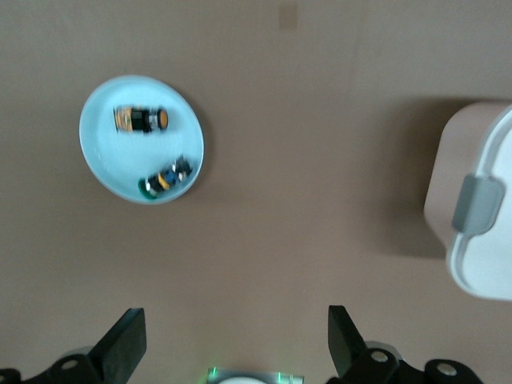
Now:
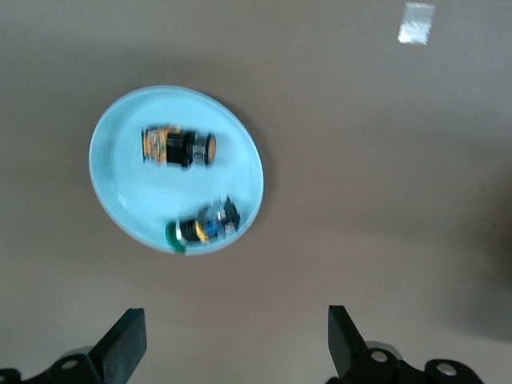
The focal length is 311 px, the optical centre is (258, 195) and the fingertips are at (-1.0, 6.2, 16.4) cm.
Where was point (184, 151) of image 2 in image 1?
[144, 121]
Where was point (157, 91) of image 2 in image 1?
[122, 81]
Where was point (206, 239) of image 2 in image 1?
[167, 186]
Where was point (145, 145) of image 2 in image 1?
[116, 119]
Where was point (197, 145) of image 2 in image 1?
[151, 115]
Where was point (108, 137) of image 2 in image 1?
[92, 119]
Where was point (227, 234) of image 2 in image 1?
[182, 181]
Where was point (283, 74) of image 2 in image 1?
[208, 61]
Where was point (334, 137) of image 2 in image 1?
[250, 103]
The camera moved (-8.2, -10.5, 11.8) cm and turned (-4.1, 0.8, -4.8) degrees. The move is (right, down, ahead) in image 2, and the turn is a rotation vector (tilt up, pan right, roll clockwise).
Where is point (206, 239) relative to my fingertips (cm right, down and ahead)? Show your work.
Same point in image 1: (167, 186)
Lens distortion: small
With the camera's turn undone = (167, 186) rotated by (4.1, -0.8, 4.8) degrees = (164, 156)
Parallax in y = 156 - 239 = -83 px
Pixels from centre = 156 - 195 = -39 px
Depth = (focal length * move down - pixels from centre * move ahead) / parallax = (311 * (-10.5) - (-39) * 11.8) / (-83) = (-3265.5 - (-460.2)) / (-83) = -2805.3 / (-83) = 33.8 cm
Right of the camera = (x - centre x) * depth / focal length = (206 - 258) * 33.8 / 311 = -5.7 cm
Down from the camera = (y - centre y) * depth / focal length = (239 - 195) * 33.8 / 311 = 4.8 cm
From the fingertips = (right, down, depth) - fingertips = (-5.7, 4.8, 33.8) - (-1.0, 6.2, 16.4) = (-4.7, -1.4, 17.4) cm
Is that point where the fingertips would close? no
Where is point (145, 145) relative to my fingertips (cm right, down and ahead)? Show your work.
Same point in image 1: (116, 119)
Lens distortion: small
With the camera's turn undone = (116, 119) rotated by (4.1, -0.8, 4.8) degrees = (116, 82)
Parallax in y = 82 - 145 = -63 px
Pixels from centre = 82 - 195 = -113 px
Depth = (focal length * move down - pixels from centre * move ahead) / parallax = (311 * (-10.5) - (-113) * 11.8) / (-63) = (-3265.5 - (-1333.4)) / (-63) = -1932.1 / (-63) = 30.7 cm
Right of the camera = (x - centre x) * depth / focal length = (145 - 258) * 30.7 / 311 = -11.2 cm
Down from the camera = (y - centre y) * depth / focal length = (145 - 195) * 30.7 / 311 = -4.9 cm
From the fingertips = (right, down, depth) - fingertips = (-11.2, -4.9, 30.7) - (-1.0, 6.2, 16.4) = (-10.2, -11.1, 14.3) cm
Is that point where the fingertips would close? no
